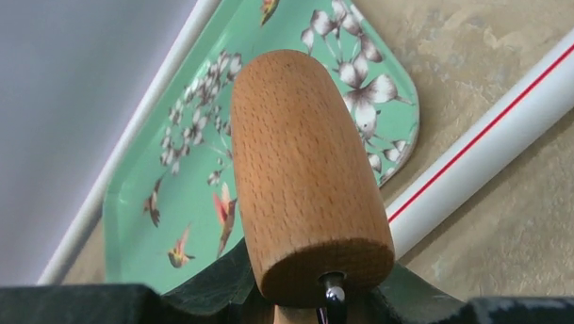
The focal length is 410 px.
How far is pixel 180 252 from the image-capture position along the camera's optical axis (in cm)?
42.6

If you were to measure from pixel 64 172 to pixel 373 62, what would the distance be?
1.688 ft

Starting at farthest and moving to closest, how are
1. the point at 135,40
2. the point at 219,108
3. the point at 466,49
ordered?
the point at 135,40, the point at 219,108, the point at 466,49

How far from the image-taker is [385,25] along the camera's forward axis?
0.282m

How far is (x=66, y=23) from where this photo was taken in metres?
0.469

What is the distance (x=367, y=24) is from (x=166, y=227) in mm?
315

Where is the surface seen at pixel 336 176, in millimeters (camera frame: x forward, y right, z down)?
(75, 9, 3)

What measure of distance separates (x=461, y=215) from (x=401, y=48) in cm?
11.9

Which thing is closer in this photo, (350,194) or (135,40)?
(350,194)

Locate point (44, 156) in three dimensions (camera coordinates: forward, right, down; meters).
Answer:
(0.585, -0.332, -0.007)

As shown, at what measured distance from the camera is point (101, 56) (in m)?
0.508

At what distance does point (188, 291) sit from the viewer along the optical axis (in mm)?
77

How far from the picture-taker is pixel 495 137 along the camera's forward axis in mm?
180

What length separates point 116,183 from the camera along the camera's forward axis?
0.594 m

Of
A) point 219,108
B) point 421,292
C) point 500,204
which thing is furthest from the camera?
point 219,108

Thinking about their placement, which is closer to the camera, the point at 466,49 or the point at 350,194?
the point at 350,194

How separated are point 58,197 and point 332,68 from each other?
52.2 centimetres

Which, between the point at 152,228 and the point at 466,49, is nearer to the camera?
the point at 466,49

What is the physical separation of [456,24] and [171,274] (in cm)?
35.5

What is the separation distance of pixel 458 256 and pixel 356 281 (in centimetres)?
15.3

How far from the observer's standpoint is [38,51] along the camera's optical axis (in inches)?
19.00

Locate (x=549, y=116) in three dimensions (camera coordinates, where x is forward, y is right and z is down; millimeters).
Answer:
(171, 115, -20)

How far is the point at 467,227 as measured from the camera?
0.208m
